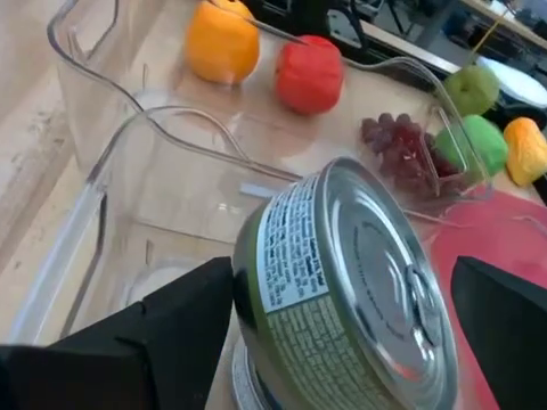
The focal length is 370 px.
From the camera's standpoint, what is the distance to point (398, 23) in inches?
112.76

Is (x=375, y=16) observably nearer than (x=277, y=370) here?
No

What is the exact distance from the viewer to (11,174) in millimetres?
237

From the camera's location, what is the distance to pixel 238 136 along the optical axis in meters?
0.33

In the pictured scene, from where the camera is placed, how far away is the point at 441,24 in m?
2.15

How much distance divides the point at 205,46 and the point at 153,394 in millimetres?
323

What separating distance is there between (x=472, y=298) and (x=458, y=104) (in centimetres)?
48.1

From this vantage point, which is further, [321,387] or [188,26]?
[188,26]

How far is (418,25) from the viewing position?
2.54 meters

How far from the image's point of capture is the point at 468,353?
260 millimetres

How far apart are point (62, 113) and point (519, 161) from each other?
516 millimetres

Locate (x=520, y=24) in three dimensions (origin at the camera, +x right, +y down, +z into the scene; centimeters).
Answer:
(128.1, -94.0, 180.6)

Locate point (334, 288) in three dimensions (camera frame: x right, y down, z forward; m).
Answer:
(0.014, 0.018, 0.081)

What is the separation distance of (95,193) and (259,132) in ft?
0.51

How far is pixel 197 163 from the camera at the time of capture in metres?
0.30

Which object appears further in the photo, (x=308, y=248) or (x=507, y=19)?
(x=507, y=19)

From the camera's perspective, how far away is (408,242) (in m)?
0.12
